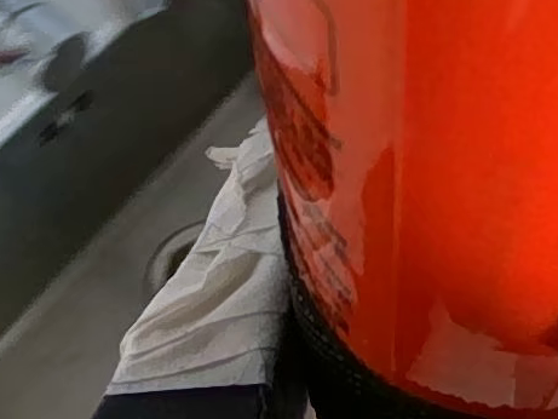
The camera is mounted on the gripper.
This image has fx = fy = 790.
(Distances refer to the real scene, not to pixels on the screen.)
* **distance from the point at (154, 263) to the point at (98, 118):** 15 centimetres
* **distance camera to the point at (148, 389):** 9 centimetres
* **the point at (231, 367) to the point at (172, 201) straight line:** 67 centimetres
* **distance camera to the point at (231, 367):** 9 centimetres
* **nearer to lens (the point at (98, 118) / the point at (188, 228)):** The point at (98, 118)
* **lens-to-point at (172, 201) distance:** 75 centimetres
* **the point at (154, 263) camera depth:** 73 centimetres
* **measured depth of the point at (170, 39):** 65 centimetres
